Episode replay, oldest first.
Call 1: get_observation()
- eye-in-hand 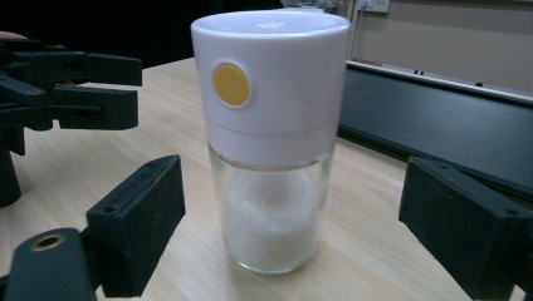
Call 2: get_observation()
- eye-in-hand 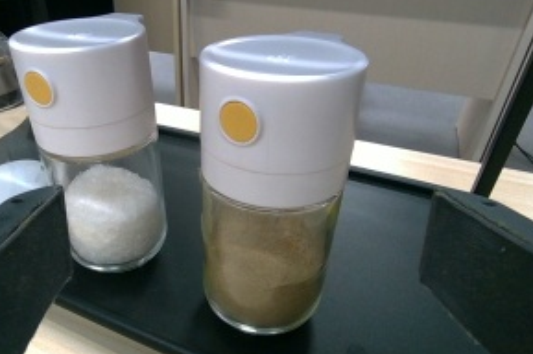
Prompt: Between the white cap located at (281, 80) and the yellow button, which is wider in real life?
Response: The white cap

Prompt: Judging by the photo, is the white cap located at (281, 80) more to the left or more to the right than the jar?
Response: Right

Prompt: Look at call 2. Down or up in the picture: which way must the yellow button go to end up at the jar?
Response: Up

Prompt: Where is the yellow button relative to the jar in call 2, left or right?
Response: Right

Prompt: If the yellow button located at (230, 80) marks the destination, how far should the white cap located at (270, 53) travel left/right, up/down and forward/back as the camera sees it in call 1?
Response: 1.3 cm to the left, 0.6 cm down, 0.8 cm forward

